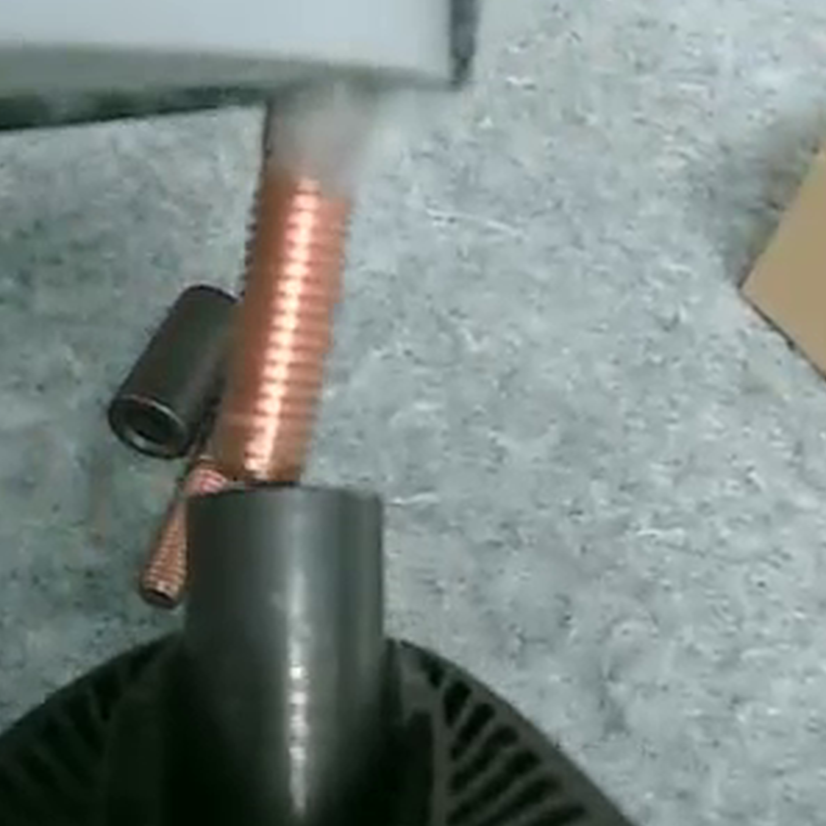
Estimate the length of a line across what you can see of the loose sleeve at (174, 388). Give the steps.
True span ≈ 3.8 cm
Opposite edges: (141, 455), (223, 291)
Apparent span = √((223 - 141)² + (455 - 291)²) = 183 px
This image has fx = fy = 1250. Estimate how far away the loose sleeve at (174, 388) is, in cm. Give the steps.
Depth = focal length × true span / apparent span = 1250 × 3.8 / 183 = 26.0 cm
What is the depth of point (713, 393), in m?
0.279
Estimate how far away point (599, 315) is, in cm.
28.8
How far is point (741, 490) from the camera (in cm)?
26.3
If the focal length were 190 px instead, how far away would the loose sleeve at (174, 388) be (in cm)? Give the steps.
Depth = focal length × true span / apparent span = 190 × 3.8 / 183 = 3.9 cm
